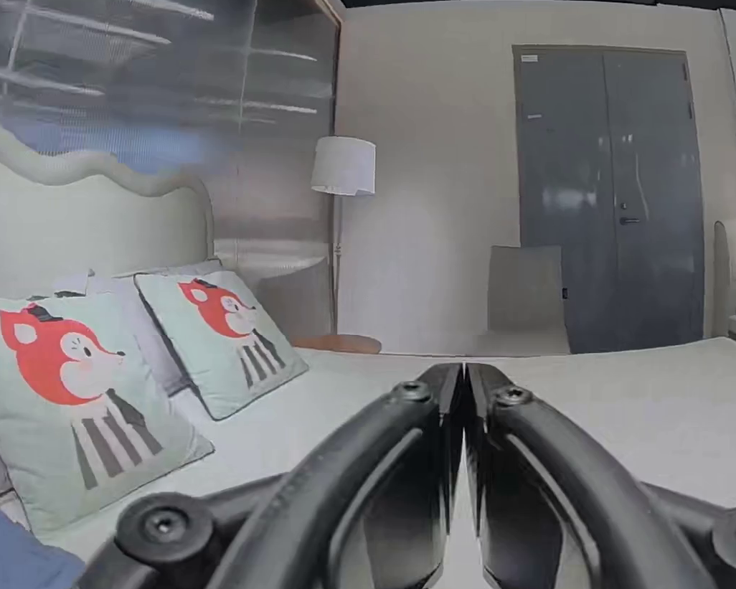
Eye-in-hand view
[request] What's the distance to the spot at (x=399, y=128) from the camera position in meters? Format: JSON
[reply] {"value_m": 2.84}
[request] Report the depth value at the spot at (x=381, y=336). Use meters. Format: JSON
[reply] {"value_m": 3.09}
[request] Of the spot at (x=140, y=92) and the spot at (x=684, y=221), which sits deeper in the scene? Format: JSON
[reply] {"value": "spot at (x=684, y=221)"}
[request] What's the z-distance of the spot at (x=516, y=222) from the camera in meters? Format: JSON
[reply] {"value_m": 2.70}
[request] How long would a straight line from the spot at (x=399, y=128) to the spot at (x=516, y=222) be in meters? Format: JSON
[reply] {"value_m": 1.11}
